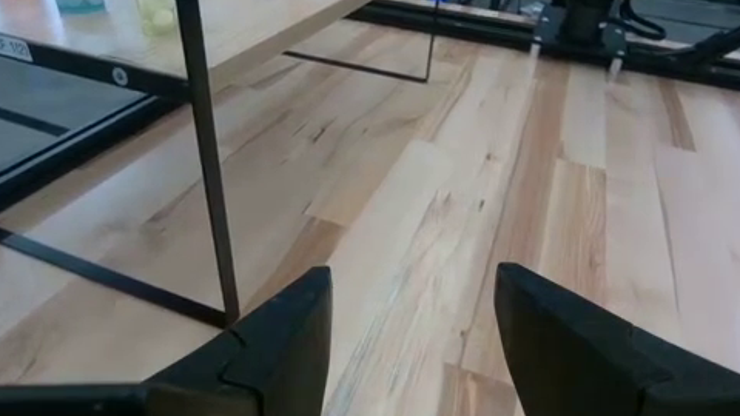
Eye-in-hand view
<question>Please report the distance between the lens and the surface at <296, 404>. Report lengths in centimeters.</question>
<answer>Somewhere near 7.5 cm.</answer>
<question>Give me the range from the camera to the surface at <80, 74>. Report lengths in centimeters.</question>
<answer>21.1 cm, roughly.</answer>
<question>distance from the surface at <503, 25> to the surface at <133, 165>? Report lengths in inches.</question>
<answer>I get 22.1 in.</answer>
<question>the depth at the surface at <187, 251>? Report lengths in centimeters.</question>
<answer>32.9 cm.</answer>
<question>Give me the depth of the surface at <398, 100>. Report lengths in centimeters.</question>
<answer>It's 54.0 cm away.</answer>
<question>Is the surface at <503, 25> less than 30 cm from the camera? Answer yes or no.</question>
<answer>no</answer>
